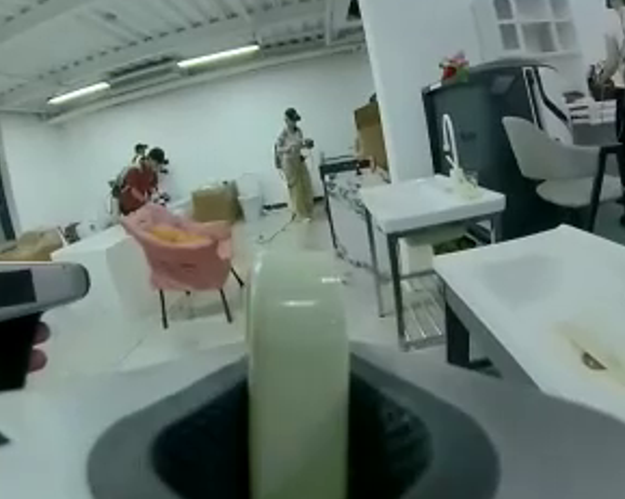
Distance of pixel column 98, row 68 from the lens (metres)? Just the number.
3.54
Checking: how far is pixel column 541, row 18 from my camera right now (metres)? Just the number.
2.14
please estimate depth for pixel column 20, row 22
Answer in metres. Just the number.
1.93
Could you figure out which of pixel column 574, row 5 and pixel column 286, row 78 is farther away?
pixel column 286, row 78
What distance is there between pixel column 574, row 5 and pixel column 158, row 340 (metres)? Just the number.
4.71
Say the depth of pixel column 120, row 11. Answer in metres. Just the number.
2.54
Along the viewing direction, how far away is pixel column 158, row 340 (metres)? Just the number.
2.23
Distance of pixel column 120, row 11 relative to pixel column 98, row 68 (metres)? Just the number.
1.38
